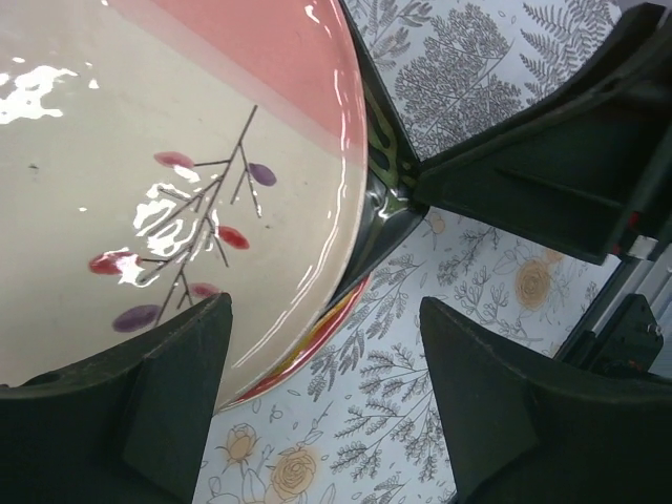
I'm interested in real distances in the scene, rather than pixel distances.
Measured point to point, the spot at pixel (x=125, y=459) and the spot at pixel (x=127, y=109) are 0.10 m apart.
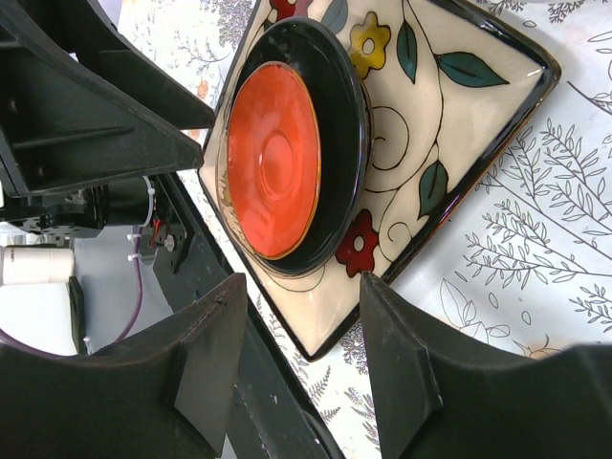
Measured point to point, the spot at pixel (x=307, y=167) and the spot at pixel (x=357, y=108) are 0.04 m apart.
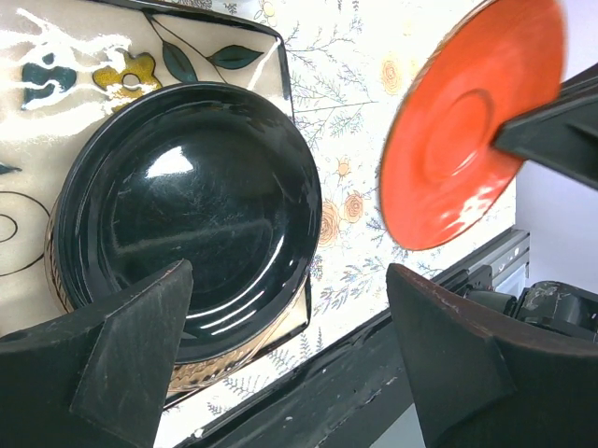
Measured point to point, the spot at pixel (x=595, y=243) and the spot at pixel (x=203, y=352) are 0.70 m apart.
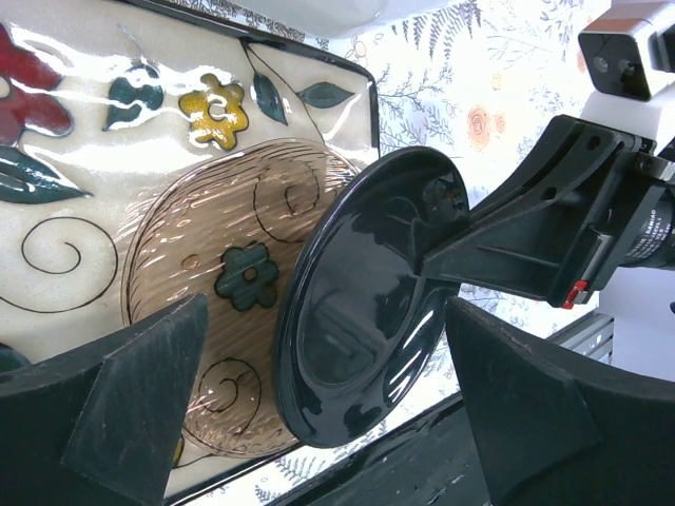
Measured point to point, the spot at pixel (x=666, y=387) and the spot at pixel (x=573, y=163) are 0.18 m apart.
